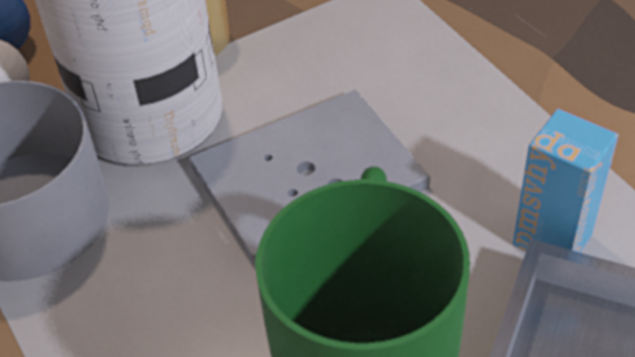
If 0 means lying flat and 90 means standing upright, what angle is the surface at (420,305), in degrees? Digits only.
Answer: 88
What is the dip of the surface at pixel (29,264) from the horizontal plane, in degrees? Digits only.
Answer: 89
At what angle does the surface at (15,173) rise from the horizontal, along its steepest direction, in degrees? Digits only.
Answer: 0
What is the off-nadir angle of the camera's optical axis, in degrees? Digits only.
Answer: 43
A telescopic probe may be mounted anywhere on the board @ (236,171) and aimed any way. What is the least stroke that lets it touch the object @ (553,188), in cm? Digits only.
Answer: 5
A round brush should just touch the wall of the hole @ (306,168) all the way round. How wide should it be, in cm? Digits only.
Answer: 1
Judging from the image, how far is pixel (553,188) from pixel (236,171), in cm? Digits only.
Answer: 15
